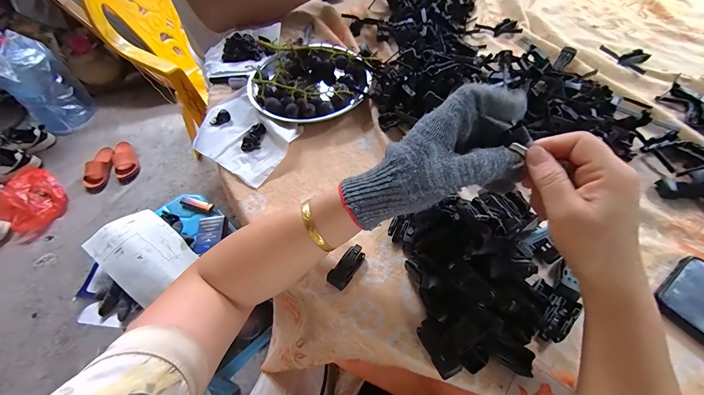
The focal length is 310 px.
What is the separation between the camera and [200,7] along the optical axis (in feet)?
2.130

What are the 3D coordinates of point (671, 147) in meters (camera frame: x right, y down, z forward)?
(0.402, -0.063, 0.388)

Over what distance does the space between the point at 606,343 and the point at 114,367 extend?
0.341 metres

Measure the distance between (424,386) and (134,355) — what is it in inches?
16.59

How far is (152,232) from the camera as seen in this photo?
630 mm

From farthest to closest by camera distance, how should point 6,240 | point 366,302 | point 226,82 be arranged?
1. point 6,240
2. point 226,82
3. point 366,302

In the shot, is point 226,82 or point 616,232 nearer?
point 616,232

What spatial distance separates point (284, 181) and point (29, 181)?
178.5 centimetres

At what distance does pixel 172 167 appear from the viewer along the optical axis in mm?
1570

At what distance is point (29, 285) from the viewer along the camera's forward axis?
124.7 cm

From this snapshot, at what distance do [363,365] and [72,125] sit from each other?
2288 millimetres

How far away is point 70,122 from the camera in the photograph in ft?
6.058

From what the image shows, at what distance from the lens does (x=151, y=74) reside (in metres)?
1.108

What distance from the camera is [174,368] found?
22.8 centimetres

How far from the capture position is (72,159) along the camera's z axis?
1764 mm

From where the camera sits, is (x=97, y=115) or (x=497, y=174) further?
(x=97, y=115)

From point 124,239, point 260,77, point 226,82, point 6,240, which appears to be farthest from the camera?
point 6,240

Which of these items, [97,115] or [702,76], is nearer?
[702,76]

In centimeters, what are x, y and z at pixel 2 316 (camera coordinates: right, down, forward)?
(-134.7, 45.8, 118.7)

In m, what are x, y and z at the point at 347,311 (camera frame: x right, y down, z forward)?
(-0.004, 0.114, 0.306)

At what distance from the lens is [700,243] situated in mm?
324

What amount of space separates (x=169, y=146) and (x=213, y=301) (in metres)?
1.684

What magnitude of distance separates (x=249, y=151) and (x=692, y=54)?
72.2 centimetres
